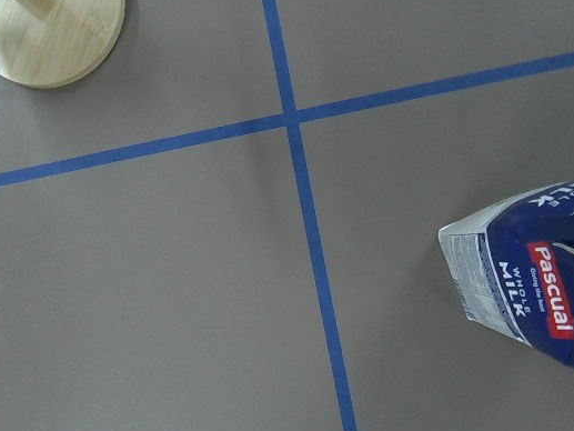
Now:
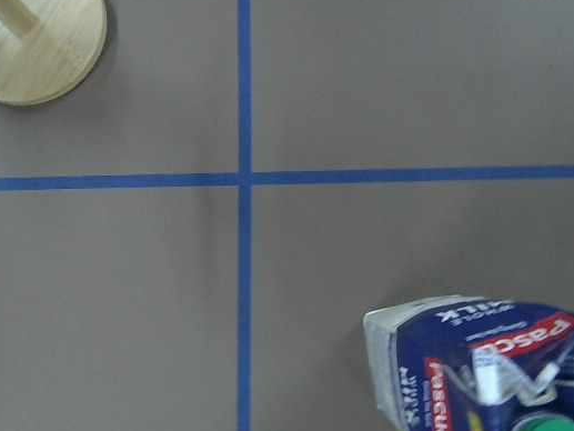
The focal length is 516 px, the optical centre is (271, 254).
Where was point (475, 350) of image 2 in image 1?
out of view
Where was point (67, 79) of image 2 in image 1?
[97, 51]
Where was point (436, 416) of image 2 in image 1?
[551, 298]
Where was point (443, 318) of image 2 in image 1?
[539, 203]
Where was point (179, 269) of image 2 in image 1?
[243, 219]
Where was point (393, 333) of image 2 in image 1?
[483, 233]
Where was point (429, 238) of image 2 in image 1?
[489, 141]
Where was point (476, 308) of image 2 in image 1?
[571, 187]
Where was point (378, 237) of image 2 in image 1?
[437, 150]
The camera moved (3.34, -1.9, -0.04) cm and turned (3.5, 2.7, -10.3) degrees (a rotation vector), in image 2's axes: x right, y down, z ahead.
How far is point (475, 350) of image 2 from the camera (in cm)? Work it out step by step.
Match in image 1: out of view, so can't triangulate
Depth ≈ 18.7 cm
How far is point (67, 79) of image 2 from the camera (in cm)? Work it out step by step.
Match in image 1: (97, 51)
Lens distortion: small
Corrected for the turn = (97, 51) rotated by (-3.5, -2.7, 10.3) degrees = (110, 54)
Parallax in x = 110 − 67 = 43 px
Pixels from centre = 110 − 271 = -161 px
Depth = (focal length × move right − pixels from centre × move ahead) / parallax = (516 × 3.34 − (-161) × (-0.04)) / 43 = (1723.44 − 6.44) / 43 = 1717 / 43 = 39.9 cm
